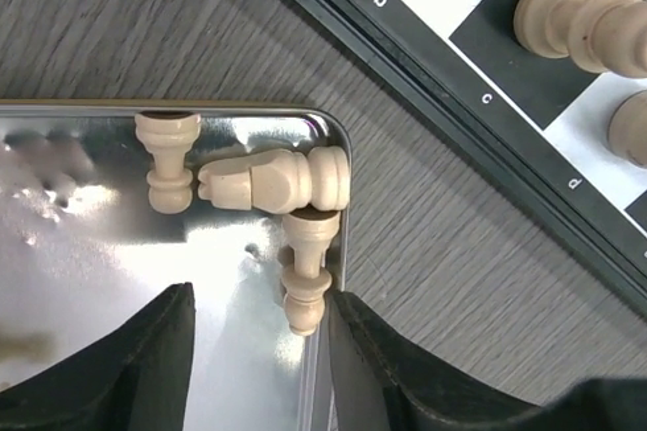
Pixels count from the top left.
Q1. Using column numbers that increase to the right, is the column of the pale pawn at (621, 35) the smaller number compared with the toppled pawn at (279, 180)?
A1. No.

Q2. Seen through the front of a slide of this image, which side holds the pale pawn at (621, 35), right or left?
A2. Right.

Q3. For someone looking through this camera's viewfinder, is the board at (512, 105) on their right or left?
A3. Right.

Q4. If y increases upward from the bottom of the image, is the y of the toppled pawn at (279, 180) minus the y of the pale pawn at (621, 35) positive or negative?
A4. Negative.

